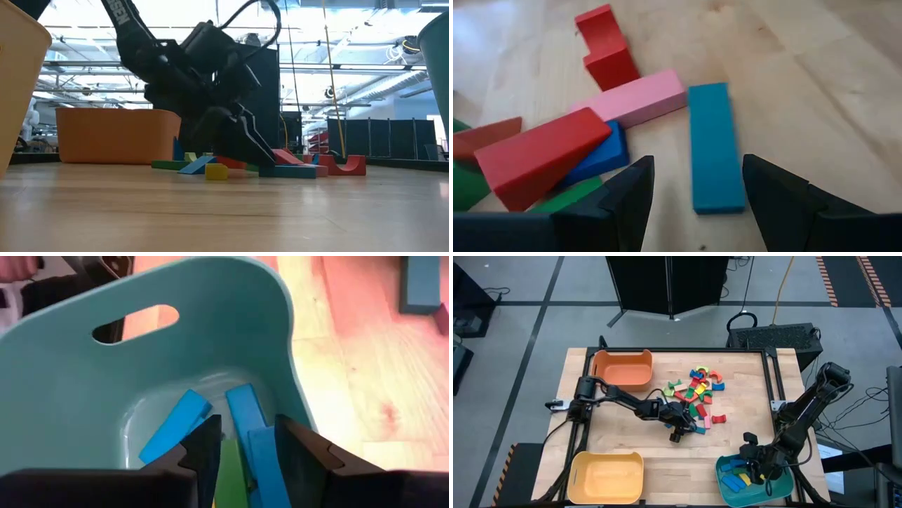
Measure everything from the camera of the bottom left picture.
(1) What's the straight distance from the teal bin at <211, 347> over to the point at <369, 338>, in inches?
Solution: 5.7 in
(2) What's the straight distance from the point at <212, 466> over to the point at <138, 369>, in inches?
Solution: 5.4 in
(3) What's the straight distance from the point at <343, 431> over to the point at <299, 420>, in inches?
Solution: 2.8 in
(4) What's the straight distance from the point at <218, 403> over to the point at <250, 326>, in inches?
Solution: 3.5 in
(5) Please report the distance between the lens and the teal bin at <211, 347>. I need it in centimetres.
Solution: 18.1 cm
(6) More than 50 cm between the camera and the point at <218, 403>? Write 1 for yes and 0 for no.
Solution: 0
